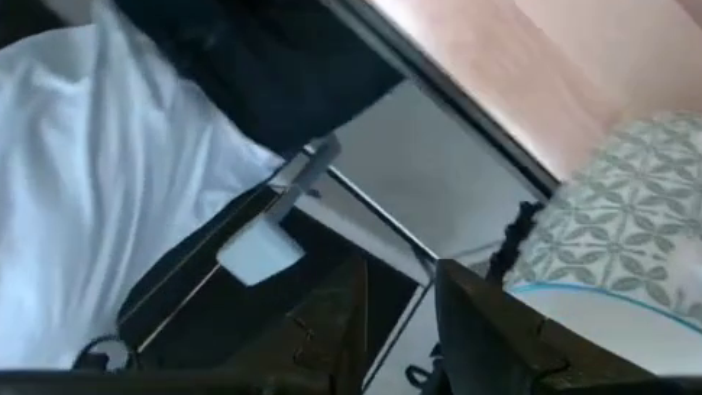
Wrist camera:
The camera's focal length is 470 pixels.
How far from the camera would you say point 157,240 is in centimeters? Reply in plain English. -> The picture puts point 157,240 at a depth of 65.7 centimetres.
From where the camera sits, does point 501,38 lie nearer than point 466,347? -> no
Tell me the distance from the camera to point 356,320. Give it in centimeters. Reply in plain English. -> Point 356,320 has a depth from the camera of 8.2 centimetres.
What distance is point 573,49 from the camera at in centimeters? Reply in plain English. -> The range from the camera to point 573,49 is 17.5 centimetres.
Give me the range from the camera to point 353,320. Give it in centimeters. Reply in plain English. -> In this image, the depth of point 353,320 is roughly 7.9 centimetres.
What distance separates point 356,320 from point 466,347 in centimeters? Reply in plain English. -> Point 356,320 and point 466,347 sit about 2.0 centimetres from each other.
